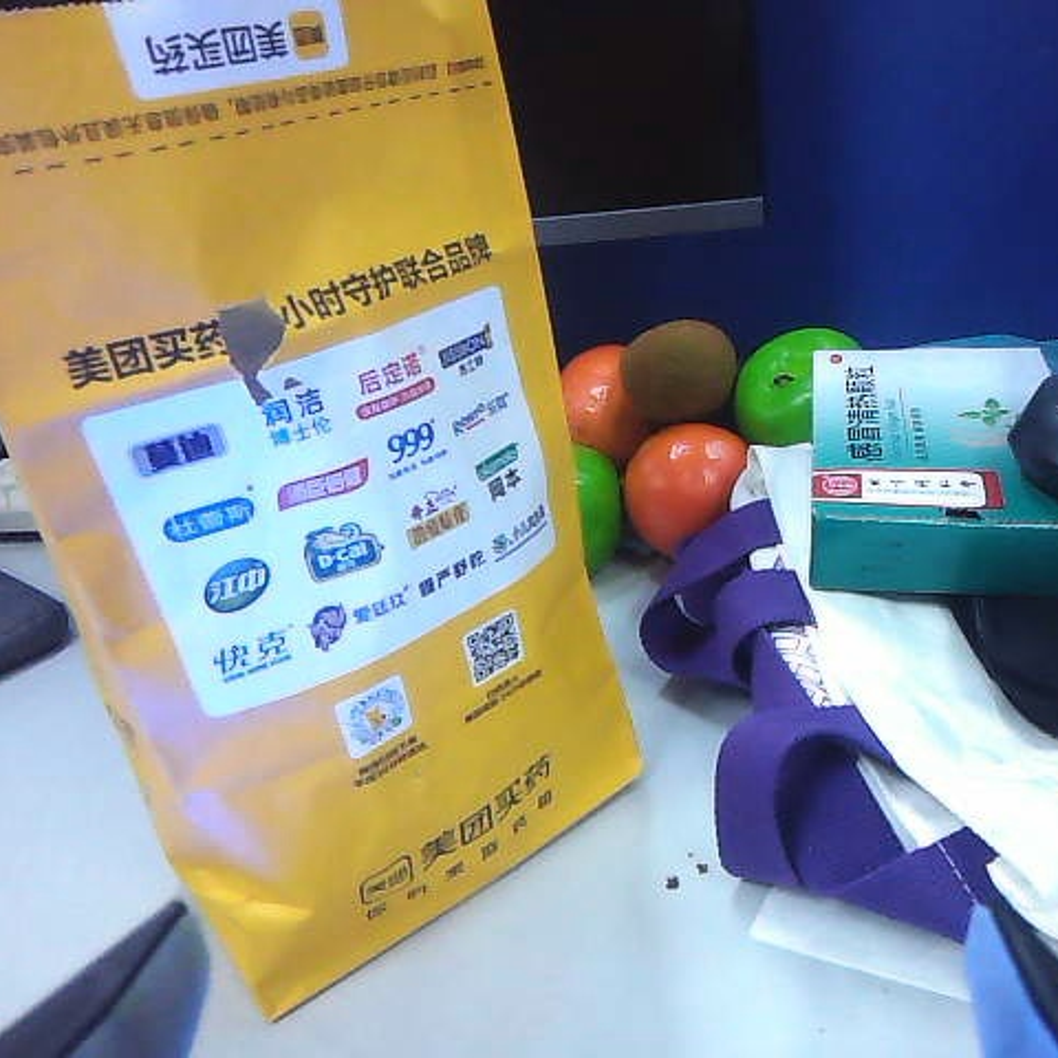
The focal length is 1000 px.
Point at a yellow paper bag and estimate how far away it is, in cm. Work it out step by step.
Position in the image: (296, 488)
Edges: (44, 531), (562, 427)
Size in the image = √((562 − 44)² + (531 − 427)²) = 528 px
Real size ≈ 14.3 cm
Depth = focal length × real size / size in the image = 1000 × 14.3 / 528 = 27.1 cm
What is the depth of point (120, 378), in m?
0.219
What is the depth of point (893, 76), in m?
0.625
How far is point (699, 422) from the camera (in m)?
0.552
